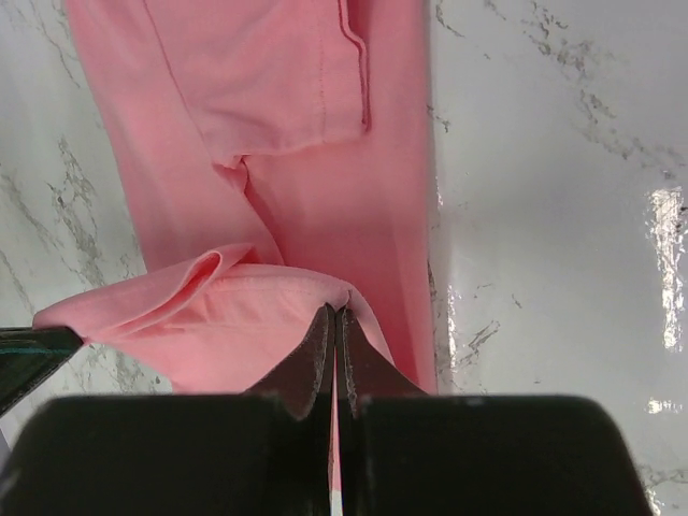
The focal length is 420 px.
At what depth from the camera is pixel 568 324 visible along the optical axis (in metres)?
0.17

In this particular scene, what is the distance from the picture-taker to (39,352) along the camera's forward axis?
214 mm

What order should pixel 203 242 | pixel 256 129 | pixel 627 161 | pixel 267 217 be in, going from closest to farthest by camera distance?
1. pixel 627 161
2. pixel 256 129
3. pixel 267 217
4. pixel 203 242

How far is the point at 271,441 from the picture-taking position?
3.7 cm

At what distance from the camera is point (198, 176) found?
0.23 meters

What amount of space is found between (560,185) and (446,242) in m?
0.05

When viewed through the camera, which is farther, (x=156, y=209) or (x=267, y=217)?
(x=156, y=209)

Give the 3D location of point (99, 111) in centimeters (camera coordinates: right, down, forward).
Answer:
(-15.0, -9.1, 25.6)

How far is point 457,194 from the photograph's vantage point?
0.562 ft

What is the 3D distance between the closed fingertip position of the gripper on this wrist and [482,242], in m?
0.07

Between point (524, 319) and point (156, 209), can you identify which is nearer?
point (524, 319)

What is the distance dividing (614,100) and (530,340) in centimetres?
9.5

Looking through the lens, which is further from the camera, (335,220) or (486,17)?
(335,220)

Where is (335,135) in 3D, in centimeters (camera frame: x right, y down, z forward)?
(-0.3, -5.2, 17.8)

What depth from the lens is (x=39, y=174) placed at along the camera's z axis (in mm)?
333

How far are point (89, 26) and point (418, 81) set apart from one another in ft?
0.63

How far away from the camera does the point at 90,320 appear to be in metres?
0.21

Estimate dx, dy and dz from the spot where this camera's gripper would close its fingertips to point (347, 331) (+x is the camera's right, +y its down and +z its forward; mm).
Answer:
(4, 0, -31)

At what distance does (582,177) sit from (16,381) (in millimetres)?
272

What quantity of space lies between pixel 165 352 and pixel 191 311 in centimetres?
5.2

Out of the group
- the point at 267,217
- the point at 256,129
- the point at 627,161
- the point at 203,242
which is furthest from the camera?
the point at 203,242

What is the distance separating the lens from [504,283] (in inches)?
6.82

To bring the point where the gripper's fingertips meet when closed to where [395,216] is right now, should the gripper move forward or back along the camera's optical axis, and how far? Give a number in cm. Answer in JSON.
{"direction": "forward", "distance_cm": 3.6}

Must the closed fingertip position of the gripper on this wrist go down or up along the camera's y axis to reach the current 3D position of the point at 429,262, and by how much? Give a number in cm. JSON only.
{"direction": "up", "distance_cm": 1.9}

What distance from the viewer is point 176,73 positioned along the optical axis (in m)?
0.21

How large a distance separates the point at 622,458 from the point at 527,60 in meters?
0.15

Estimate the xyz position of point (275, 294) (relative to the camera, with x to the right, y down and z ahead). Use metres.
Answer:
(-0.027, 0.014, 0.174)
